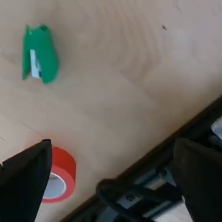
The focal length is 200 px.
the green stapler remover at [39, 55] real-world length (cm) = 3.6
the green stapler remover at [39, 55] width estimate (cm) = 2.4
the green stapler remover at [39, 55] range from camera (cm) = 13.7
